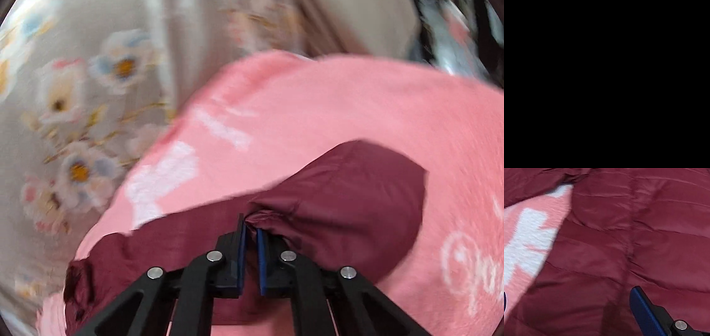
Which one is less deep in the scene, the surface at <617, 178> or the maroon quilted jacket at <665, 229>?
The maroon quilted jacket at <665, 229>

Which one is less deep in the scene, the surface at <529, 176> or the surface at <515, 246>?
The surface at <515, 246>

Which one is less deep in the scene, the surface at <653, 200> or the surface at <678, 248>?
The surface at <678, 248>

